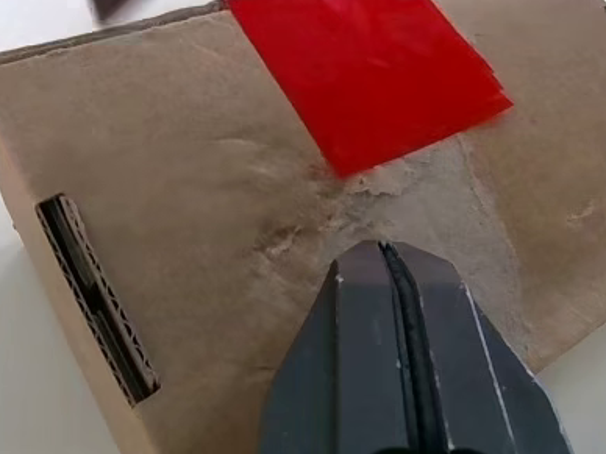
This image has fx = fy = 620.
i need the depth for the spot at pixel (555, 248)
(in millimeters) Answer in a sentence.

From where the picture was taken, the spot at pixel (555, 248) is about 116 mm away.

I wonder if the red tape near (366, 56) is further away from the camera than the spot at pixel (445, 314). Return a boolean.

True

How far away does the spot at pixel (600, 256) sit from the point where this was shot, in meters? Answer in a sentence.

The camera sees the spot at pixel (600, 256) at a depth of 0.118 m.

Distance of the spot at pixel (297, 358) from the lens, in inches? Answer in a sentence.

The spot at pixel (297, 358) has a depth from the camera of 2.8 in.

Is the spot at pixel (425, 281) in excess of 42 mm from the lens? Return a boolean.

True

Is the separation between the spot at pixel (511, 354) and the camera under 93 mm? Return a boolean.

True

